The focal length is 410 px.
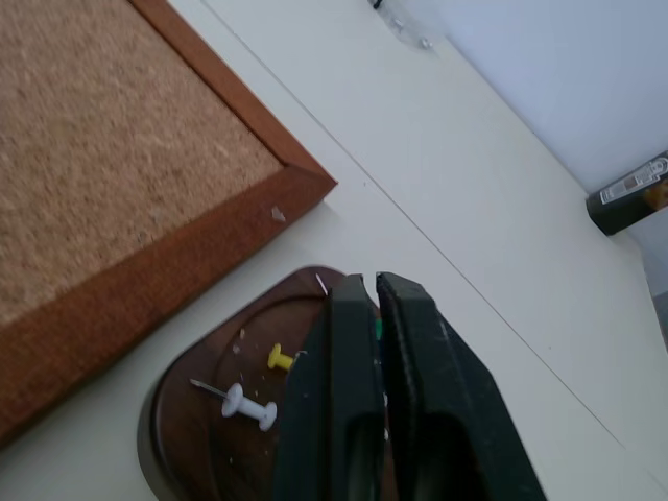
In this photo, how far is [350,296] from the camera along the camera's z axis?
0.259 ft

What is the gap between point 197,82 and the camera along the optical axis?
167 mm

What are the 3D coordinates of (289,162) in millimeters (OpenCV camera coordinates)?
(-16, -37, 168)

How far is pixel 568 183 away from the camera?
498mm

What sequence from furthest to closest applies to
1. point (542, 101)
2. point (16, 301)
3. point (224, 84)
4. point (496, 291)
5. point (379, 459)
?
point (542, 101) > point (496, 291) > point (224, 84) > point (16, 301) > point (379, 459)

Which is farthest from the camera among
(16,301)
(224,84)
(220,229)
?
(224,84)

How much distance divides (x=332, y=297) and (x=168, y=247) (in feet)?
0.189

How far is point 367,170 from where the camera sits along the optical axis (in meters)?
0.239

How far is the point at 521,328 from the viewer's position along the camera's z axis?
0.245 metres

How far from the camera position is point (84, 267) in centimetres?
10.0

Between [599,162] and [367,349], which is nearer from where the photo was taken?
[367,349]

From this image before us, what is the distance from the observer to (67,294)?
0.301ft

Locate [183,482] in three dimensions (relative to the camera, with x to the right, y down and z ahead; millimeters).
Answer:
(-32, 50, 88)

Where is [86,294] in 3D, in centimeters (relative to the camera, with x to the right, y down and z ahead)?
(-5.6, 1.0, 9.4)

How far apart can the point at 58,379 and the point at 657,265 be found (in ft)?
2.369

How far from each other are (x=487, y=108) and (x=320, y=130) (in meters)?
0.314

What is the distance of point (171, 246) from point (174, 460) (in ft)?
0.178

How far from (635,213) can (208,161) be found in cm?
50.5

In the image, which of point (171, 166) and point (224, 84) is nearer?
point (171, 166)

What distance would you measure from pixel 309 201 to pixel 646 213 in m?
0.473

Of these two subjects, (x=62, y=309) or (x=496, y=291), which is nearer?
(x=62, y=309)

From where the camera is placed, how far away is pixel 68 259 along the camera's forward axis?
0.099 metres

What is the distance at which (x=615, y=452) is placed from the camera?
0.232 meters
